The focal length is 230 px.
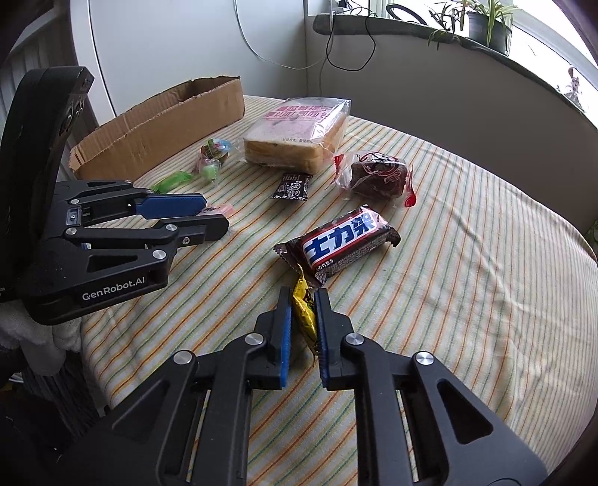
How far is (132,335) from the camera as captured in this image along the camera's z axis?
11.2 cm

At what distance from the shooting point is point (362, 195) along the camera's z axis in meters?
0.183

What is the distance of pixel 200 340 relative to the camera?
11.5cm

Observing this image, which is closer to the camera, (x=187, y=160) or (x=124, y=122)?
(x=187, y=160)

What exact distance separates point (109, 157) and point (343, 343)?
26.9cm

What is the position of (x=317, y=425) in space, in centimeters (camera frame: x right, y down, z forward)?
(0.9, 9.3, 8.5)

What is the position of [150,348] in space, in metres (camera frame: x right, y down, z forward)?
(-0.092, 0.069, 0.108)

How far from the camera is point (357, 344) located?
71 mm

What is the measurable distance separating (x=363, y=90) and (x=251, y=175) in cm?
57.9

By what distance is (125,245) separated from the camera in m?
0.090

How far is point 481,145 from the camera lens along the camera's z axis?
0.449 m

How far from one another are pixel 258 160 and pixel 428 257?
6.61 inches

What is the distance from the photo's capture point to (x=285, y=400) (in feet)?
0.311

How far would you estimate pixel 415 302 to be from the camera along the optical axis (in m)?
0.126

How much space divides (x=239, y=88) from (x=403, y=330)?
1.095 ft

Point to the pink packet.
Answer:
(221, 210)

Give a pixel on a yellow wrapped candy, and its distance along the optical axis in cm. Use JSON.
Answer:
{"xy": [305, 312], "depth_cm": 10.2}

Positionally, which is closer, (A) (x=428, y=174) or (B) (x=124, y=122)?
(A) (x=428, y=174)

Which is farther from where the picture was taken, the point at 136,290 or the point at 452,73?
the point at 452,73
